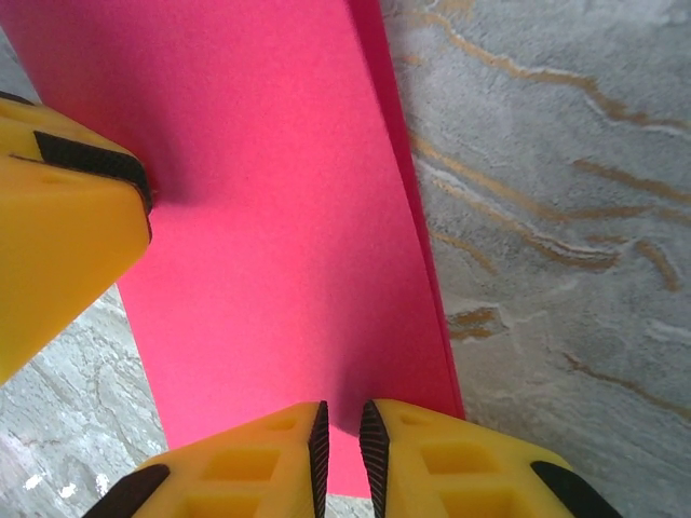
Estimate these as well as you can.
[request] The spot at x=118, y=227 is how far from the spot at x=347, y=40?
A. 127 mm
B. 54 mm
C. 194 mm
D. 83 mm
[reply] B
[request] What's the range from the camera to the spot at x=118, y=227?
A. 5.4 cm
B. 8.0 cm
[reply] B
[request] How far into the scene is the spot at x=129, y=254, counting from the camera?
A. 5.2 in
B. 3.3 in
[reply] B
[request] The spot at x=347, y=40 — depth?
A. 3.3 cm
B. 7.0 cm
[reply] B
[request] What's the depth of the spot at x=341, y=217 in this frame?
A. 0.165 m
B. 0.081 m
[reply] B
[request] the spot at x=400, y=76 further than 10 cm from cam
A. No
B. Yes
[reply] A
